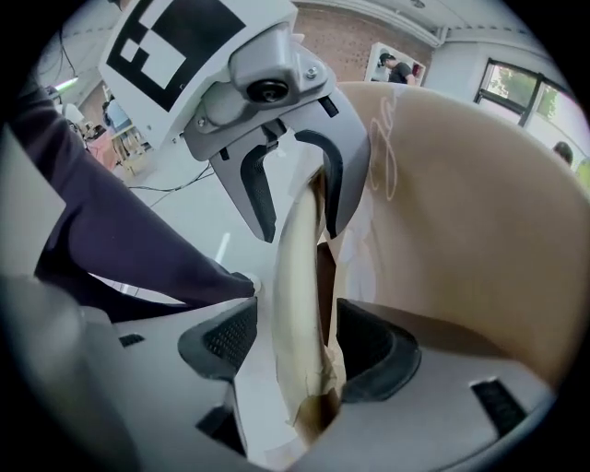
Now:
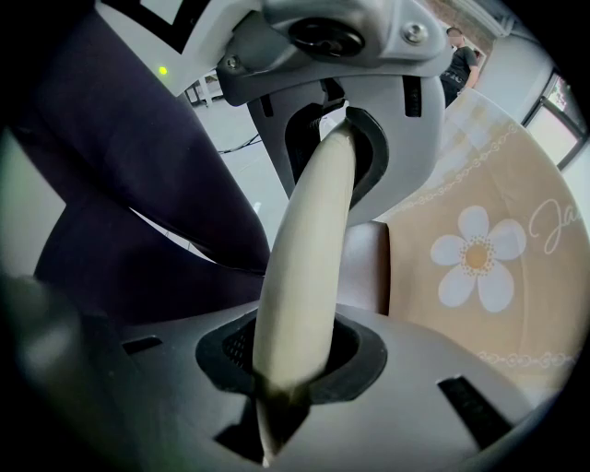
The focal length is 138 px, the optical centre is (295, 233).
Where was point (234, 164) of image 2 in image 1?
[186, 199]
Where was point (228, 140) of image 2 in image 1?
[184, 175]
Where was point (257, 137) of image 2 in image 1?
[209, 171]
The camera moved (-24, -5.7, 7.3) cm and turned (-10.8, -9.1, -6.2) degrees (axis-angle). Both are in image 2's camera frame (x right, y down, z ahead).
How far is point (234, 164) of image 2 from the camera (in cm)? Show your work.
Same point in image 1: (186, 199)
Lens distortion: too large to triangulate
Estimated depth ≈ 102.0 cm
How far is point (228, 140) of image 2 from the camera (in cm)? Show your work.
Same point in image 1: (184, 175)
Lens distortion: too large to triangulate
Estimated depth ≈ 109.9 cm
